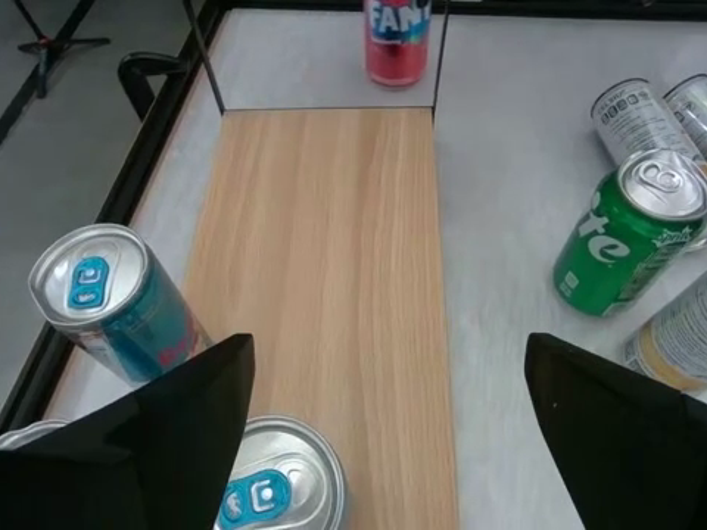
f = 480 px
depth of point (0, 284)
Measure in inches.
Approximately 52.7 in.
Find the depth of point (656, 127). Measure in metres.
Roughly 0.406 m.
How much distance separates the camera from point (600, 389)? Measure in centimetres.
Roughly 7.9 cm.
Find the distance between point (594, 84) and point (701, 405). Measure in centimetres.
~53.7 cm
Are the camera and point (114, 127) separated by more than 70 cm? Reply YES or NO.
YES
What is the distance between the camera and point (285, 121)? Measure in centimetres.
Around 43.9 cm.
